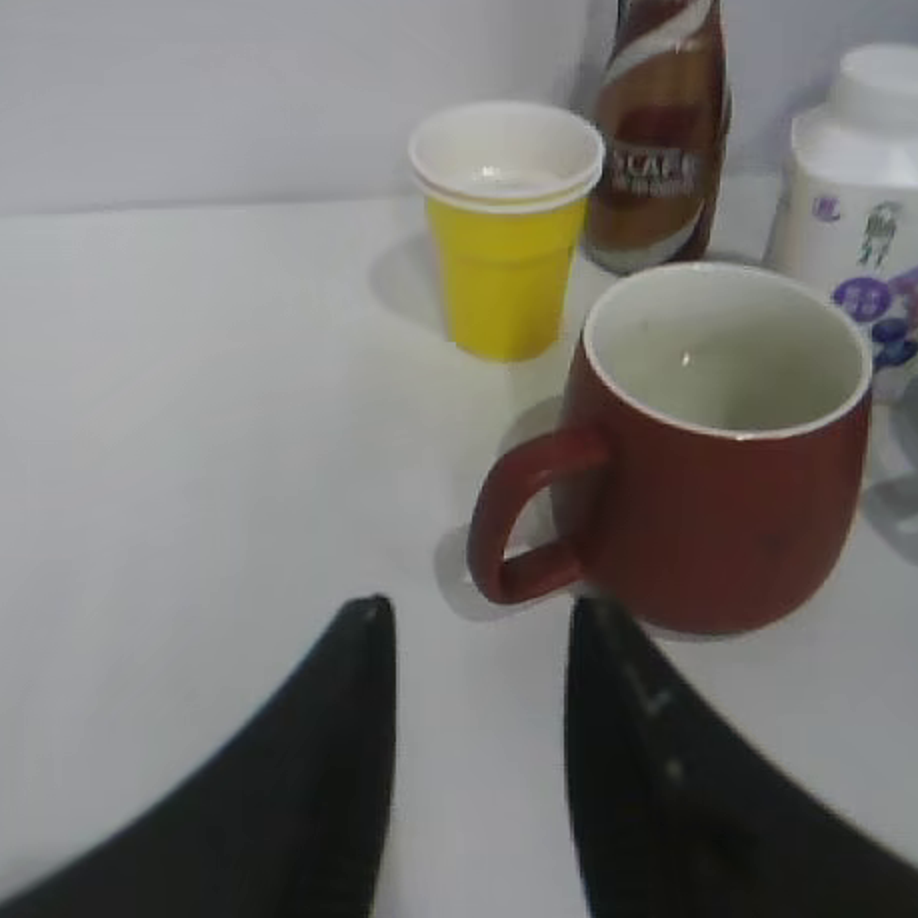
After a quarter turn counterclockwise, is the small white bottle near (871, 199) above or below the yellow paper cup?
Above
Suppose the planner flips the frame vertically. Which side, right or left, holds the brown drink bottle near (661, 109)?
Right
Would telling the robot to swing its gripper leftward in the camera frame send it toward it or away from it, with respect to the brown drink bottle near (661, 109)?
Away from it
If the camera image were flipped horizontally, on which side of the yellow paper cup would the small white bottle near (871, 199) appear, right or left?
Left
